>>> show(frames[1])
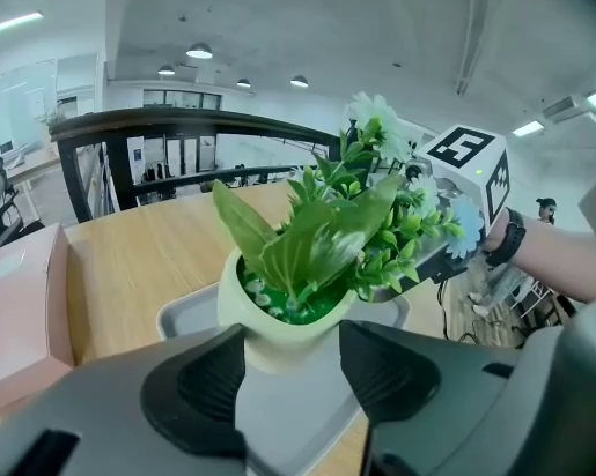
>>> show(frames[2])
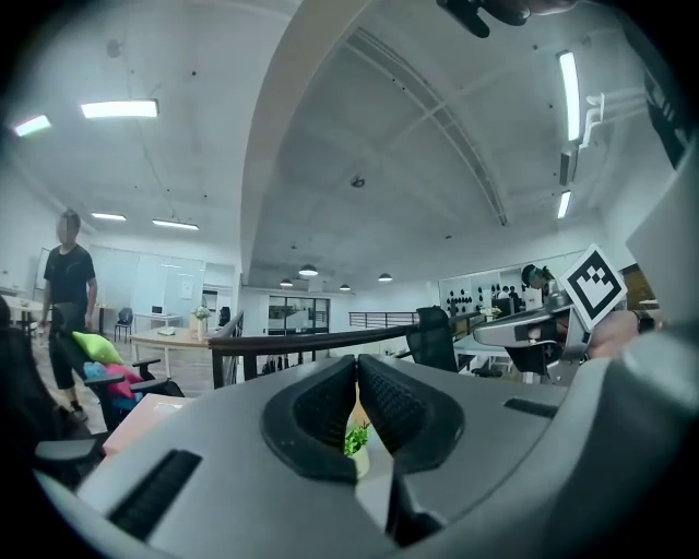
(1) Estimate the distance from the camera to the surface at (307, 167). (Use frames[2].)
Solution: 2553 millimetres or so.
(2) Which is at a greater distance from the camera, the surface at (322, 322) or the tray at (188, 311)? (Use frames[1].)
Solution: The tray at (188, 311), by depth.
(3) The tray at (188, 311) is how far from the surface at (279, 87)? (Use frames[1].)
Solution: They're about 7155 millimetres apart.
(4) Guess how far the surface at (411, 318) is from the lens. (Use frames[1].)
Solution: 330 millimetres from the camera.
